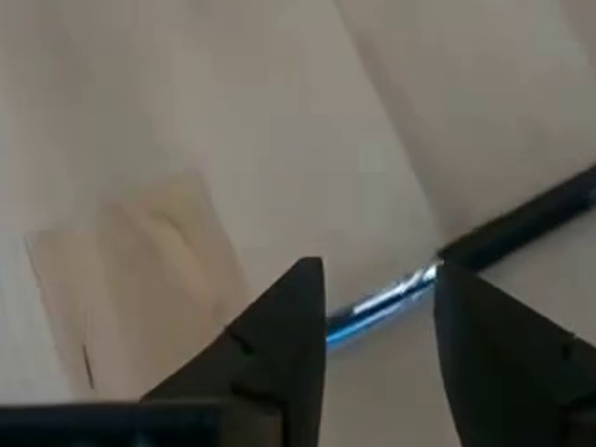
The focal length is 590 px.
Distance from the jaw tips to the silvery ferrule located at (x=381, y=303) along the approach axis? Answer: 13 mm.
